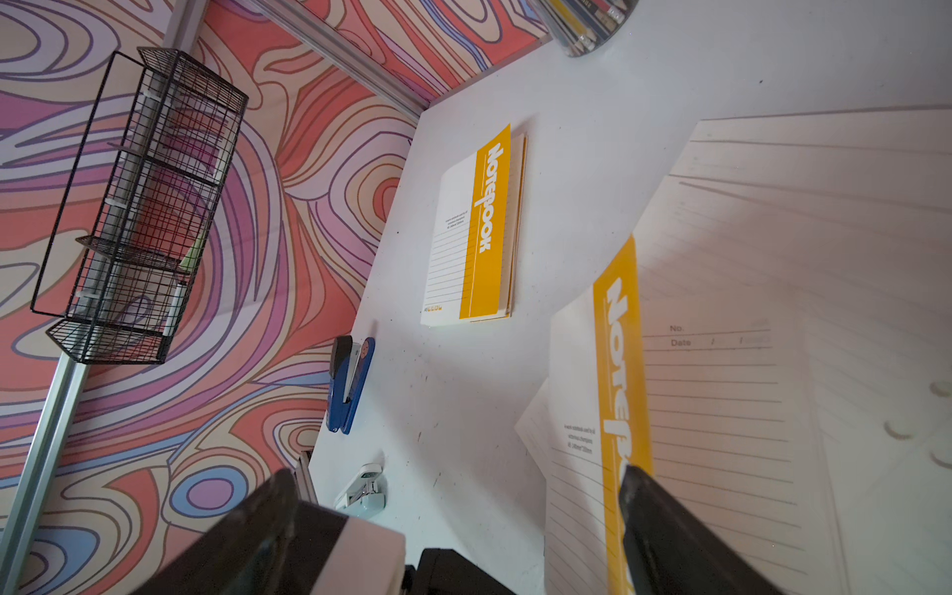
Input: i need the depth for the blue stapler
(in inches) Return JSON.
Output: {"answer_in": 21.3}
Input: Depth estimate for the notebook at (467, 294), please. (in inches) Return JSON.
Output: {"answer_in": 14.7}
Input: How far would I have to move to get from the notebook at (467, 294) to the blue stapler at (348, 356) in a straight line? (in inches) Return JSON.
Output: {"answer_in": 10.6}
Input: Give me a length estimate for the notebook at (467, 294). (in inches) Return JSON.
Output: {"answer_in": 8.1}
